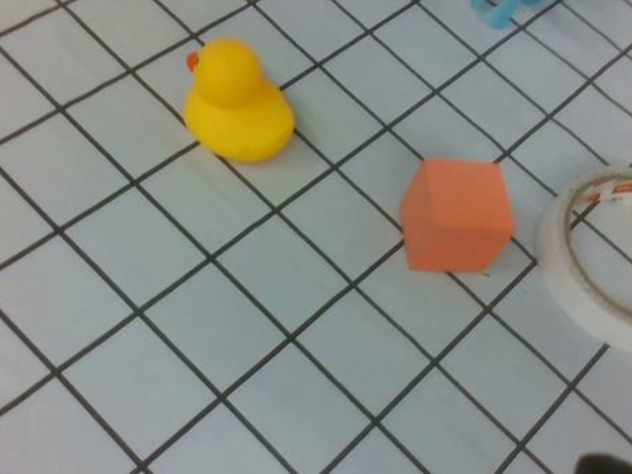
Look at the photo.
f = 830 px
Question: I want to know how far the yellow duck @ x=236, y=101 is from the camera. (Unit: centimeters) Round it. Number only.
Answer: 37

Question: Find the depth of the orange cube @ x=454, y=214. (Unit: centimeters) Round it. Number only.
Answer: 36

Question: Nearer to camera: the spot at pixel x=207, y=425, or the spot at pixel x=623, y=350?
Answer: spot at pixel x=207, y=425

Question: How far is the spot at pixel x=124, y=265 from where the picture was taken in centimeters? Round it. Number only.
Answer: 34

